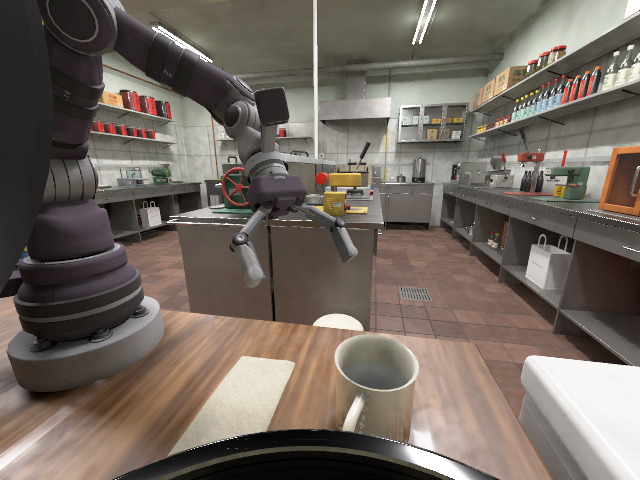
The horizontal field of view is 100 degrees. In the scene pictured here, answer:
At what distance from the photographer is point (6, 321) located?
18.88 inches

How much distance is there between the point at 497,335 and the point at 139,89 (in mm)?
6160

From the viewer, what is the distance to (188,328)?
45.5cm

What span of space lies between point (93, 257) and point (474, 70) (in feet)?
19.368

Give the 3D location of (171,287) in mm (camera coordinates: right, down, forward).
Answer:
(-1443, 462, 2621)

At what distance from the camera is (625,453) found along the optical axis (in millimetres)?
252

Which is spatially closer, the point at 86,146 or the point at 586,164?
the point at 86,146

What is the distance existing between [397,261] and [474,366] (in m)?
3.038

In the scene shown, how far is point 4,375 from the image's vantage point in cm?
35.3

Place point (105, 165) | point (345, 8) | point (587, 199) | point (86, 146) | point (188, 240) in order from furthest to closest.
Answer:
point (105, 165) > point (345, 8) > point (587, 199) > point (188, 240) > point (86, 146)

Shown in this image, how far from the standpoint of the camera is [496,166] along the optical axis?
334.9 cm

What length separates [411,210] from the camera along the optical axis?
15.768ft

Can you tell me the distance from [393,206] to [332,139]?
5.925ft

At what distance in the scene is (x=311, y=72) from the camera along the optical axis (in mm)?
4590

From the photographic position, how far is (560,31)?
277.1 centimetres

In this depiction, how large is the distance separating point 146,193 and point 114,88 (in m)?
1.735

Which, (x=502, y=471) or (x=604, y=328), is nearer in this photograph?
(x=502, y=471)

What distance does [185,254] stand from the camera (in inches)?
62.67

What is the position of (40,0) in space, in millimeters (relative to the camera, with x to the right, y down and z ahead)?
(-240, -205, 231)

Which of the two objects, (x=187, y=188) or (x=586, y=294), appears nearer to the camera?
(x=586, y=294)

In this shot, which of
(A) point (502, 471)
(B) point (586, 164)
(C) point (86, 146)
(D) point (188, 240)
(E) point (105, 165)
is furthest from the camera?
(E) point (105, 165)

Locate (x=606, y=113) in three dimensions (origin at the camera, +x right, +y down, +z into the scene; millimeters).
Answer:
(2302, -1017, 2167)

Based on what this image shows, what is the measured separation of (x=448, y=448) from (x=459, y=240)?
4.496m
